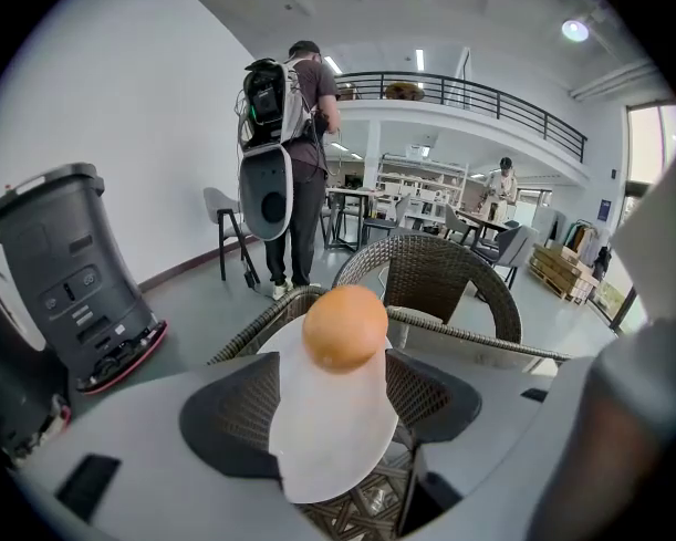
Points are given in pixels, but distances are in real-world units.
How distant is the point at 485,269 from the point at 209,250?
218.2 cm

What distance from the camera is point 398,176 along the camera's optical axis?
10.737 feet

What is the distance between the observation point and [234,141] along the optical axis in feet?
4.494

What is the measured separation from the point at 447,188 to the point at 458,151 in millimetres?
1862

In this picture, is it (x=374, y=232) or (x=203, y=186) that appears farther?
(x=374, y=232)

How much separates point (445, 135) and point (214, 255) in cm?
514.8

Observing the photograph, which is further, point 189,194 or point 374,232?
point 374,232

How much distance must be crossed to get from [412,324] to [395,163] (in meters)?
4.457

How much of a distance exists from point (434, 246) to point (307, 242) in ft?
2.240

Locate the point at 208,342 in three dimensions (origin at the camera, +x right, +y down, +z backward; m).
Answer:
(-0.743, 0.415, -0.769)

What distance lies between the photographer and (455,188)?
2974 mm

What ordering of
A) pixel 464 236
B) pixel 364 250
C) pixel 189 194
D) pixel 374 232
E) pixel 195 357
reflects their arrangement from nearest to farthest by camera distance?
pixel 364 250
pixel 195 357
pixel 189 194
pixel 464 236
pixel 374 232

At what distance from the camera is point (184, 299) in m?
1.003

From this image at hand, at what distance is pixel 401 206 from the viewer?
5.518 ft

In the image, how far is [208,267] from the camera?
1.436 metres

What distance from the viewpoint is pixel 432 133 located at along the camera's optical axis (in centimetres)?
311.6

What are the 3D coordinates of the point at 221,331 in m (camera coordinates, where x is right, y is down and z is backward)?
(-0.702, 0.370, -0.853)

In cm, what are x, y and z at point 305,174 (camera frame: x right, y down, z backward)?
(-16.1, -49.2, -77.6)

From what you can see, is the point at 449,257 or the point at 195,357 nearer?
the point at 449,257

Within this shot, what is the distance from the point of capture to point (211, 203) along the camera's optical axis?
3.428 ft

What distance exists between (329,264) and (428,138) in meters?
4.650

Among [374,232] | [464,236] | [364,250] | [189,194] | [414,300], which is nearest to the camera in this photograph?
[364,250]

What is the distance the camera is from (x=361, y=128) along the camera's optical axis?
3.509 m
